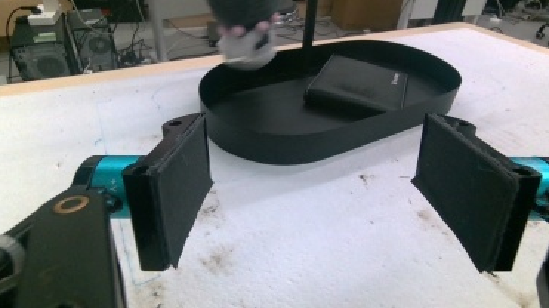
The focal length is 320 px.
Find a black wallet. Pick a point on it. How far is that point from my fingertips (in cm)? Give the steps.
Where the fingertips would meet: at (313, 151), depth: about 11.4 cm
Black wallet: at (354, 86), depth: about 34.1 cm
Forward = object depth - fingertip depth = 34.1 - 11.4 = 22.7 cm
Right of the fingertips: about 6.3 cm
Down from the fingertips: about -5.4 cm
Distance = sqrt(forward^2 + right^2 + down^2) = sqrt(22.7^2 + 6.3^2 + (-5.4)^2) = 24.2 cm
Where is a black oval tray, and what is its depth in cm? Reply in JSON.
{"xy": [289, 136], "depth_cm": 24.3}
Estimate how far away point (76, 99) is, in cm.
32.2
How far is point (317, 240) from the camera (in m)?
0.203
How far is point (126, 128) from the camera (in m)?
0.289
